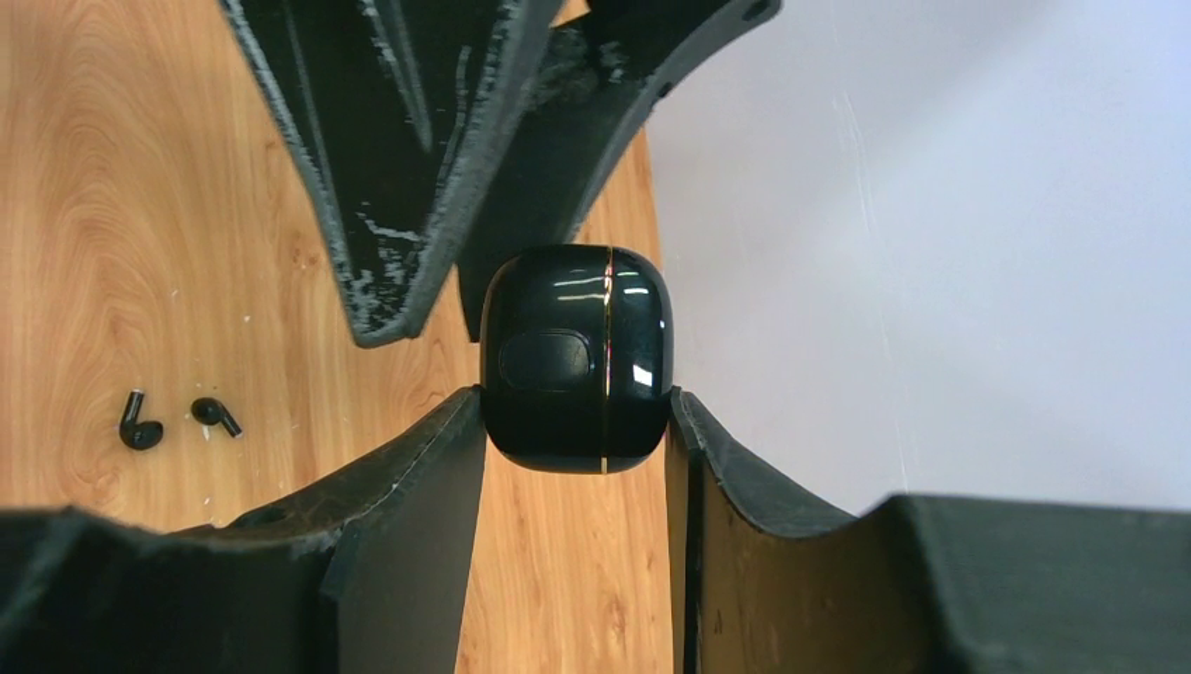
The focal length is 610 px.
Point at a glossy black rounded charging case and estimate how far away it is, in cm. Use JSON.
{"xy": [576, 333], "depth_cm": 13.1}
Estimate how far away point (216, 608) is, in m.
0.048
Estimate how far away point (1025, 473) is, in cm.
50.1
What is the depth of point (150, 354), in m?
0.326
